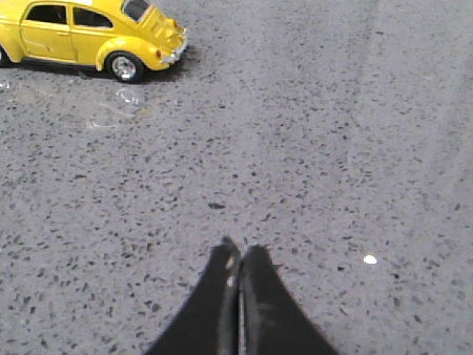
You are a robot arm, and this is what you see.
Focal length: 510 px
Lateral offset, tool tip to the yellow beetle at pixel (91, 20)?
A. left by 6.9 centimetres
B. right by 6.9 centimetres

A

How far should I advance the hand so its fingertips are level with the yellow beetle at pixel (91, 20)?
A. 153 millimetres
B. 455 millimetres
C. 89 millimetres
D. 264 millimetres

A

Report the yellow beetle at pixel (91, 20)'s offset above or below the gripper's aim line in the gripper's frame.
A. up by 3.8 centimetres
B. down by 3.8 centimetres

A

